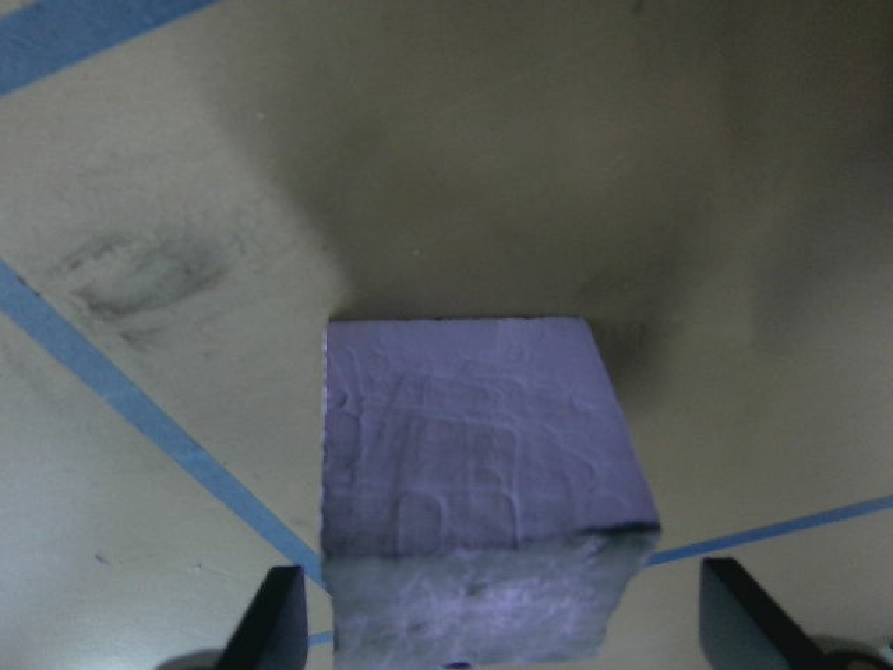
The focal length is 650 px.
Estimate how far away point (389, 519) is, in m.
0.115
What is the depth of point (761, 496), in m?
0.228
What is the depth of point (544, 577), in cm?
12.1
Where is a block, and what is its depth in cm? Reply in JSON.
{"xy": [491, 524], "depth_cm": 11.5}
